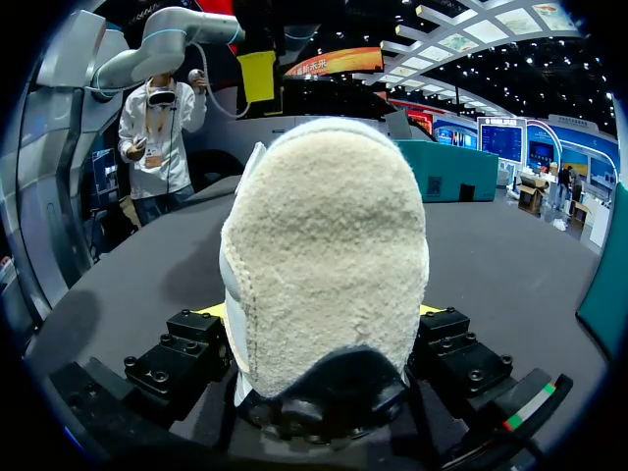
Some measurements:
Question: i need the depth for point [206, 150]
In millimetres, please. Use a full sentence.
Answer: The distance between the lens and point [206, 150] is 2281 mm.

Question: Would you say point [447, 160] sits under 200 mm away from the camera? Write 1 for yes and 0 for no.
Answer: 0

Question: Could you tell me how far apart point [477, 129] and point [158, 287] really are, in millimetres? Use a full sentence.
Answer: Measured point to point, point [477, 129] and point [158, 287] are 7852 mm apart.

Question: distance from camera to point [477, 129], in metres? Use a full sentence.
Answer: Along the camera's viewing axis, point [477, 129] is 4.825 m out.

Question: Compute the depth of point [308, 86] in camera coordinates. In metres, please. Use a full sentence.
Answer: Point [308, 86] lies at roughly 2.197 m from the camera.

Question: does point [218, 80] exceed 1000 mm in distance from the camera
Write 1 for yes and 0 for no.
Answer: 1

